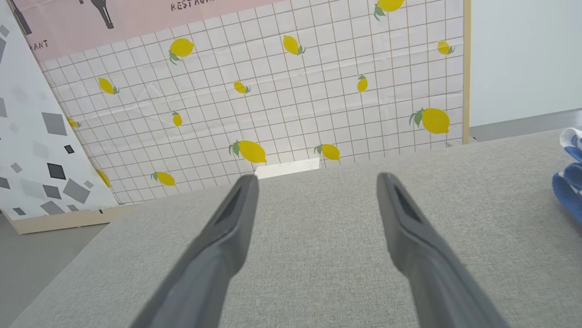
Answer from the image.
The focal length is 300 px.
<question>In the actual world, the point at column 413, row 129 is how far from the point at column 342, row 225?</question>
<answer>0.715 m</answer>
<question>In the actual world, the point at column 308, row 164 is how far from the point at column 430, row 3?</question>
<answer>0.571 m</answer>
<question>In the actual world, the point at column 69, row 168 is how far from the point at column 321, row 273?</question>
<answer>1.210 m</answer>
<question>Tell me the distance from the viewpoint to the point at column 430, row 3.</question>
<answer>0.770 m</answer>
<question>Is the point at column 69, row 168 more than 3 m from where the picture was taken?</question>
<answer>nope</answer>
